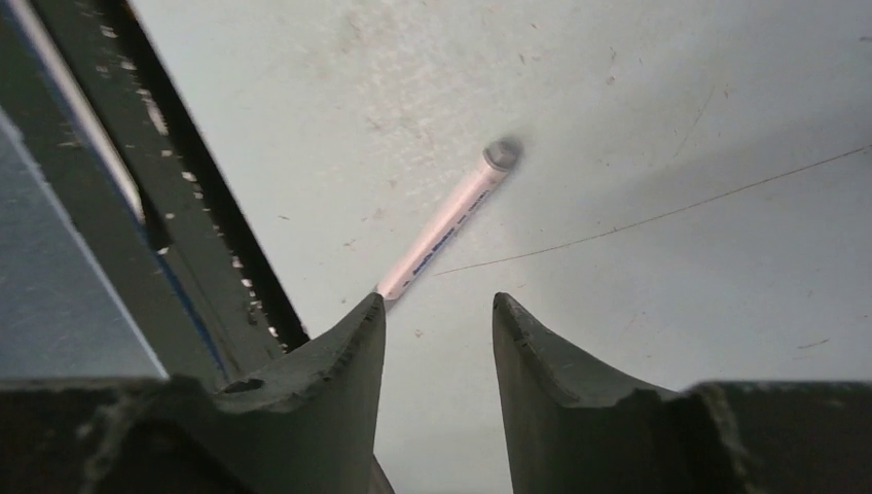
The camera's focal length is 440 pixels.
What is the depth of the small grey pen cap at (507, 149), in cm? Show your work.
True size ≈ 1.5 cm
Edge pixels: (491, 166), (517, 140)
Apparent size = sqrt((517 - 491)^2 + (166 - 140)^2) = 37 px
Distance = focal length * true size / apparent size = 440 * 1.5 / 37 = 17.8 cm
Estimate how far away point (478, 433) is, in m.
0.24
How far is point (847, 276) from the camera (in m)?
0.15
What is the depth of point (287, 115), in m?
0.21
